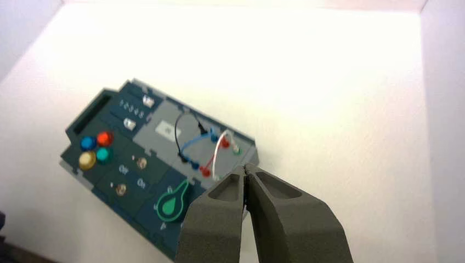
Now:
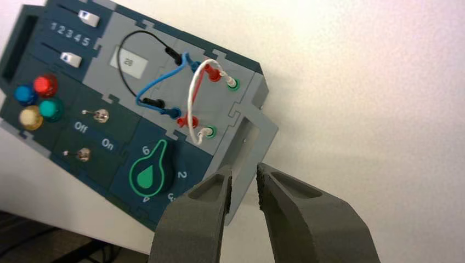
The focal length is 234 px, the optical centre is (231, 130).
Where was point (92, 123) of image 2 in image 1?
[133, 168]
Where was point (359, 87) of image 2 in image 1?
[321, 165]
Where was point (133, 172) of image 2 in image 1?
[161, 201]
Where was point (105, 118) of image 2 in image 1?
[143, 165]
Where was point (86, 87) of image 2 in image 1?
[134, 143]
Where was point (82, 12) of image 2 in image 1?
[145, 99]
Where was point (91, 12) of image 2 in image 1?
[150, 99]
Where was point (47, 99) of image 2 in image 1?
[103, 148]
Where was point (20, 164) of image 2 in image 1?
[46, 202]
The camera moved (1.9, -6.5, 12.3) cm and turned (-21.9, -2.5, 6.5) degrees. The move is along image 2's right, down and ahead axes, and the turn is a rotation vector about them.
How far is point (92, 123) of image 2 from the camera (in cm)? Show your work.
In image 1: (133, 168)
Lens distortion: small
Corrected for the turn = (133, 168) rotated by (21.9, 2.5, -6.5) degrees = (144, 88)
Shift in x = 144 − 92 = 52 px
Pixels from centre = 144 − 231 = -87 px
Depth = (focal length × move right − pixels from centre × move ahead) / shift = (234 × 1.9 − (-87) × 12.3) / 52 = (444.6 − (-1070.1)) / 52 = 1514.7 / 52 = 29.1 cm
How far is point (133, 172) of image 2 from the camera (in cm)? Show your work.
In image 1: (161, 201)
Lens distortion: small
Corrected for the turn = (161, 201) rotated by (21.9, 2.5, -6.5) degrees = (178, 116)
Shift in y = 116 − 172 = -56 px
Pixels from centre = 116 − 130 = -14 px
Depth = (focal length × move down − pixels from centre × move ahead) / shift = (234 × (-6.5) − (-14) × 12.3) / (-56) = (-1521 − (-172.2)) / (-56) = -1348.8 / (-56) = 24.1 cm
